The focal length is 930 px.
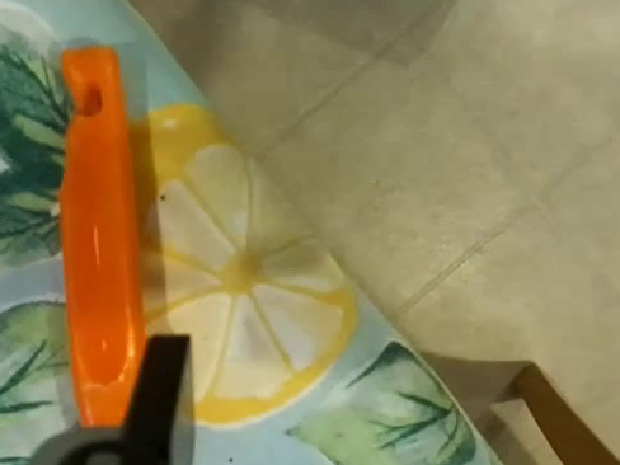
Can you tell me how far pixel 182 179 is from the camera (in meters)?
0.217

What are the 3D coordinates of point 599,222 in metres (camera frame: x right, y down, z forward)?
(0.316, -0.010, 1.034)

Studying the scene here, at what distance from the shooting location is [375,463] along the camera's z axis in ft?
0.762

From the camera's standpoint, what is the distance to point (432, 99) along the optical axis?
0.996 meters

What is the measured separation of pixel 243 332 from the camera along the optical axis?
0.733 feet

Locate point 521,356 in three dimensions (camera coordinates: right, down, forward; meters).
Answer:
(0.236, 0.139, 1.051)

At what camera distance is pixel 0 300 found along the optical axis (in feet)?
0.709

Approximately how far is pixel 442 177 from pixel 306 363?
31.54 inches

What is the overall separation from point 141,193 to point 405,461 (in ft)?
0.306

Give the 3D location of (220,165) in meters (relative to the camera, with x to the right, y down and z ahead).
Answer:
(-0.021, -0.016, 0.220)

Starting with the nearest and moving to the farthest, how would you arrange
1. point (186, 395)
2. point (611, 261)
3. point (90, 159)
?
point (186, 395), point (90, 159), point (611, 261)

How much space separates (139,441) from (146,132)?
107mm

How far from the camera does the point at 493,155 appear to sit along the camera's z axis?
101.2 centimetres

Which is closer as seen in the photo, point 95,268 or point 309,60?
point 95,268

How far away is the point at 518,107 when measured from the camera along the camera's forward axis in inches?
39.67

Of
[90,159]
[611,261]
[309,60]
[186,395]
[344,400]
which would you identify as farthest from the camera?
[611,261]

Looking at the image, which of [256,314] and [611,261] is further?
[611,261]

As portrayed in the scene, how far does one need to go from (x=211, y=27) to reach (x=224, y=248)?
77.1 centimetres

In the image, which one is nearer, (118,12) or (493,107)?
(118,12)

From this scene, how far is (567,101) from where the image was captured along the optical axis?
1.012m

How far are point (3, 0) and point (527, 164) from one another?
86.5cm

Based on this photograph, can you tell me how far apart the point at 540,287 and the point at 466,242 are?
99mm

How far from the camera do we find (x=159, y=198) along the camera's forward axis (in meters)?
0.217
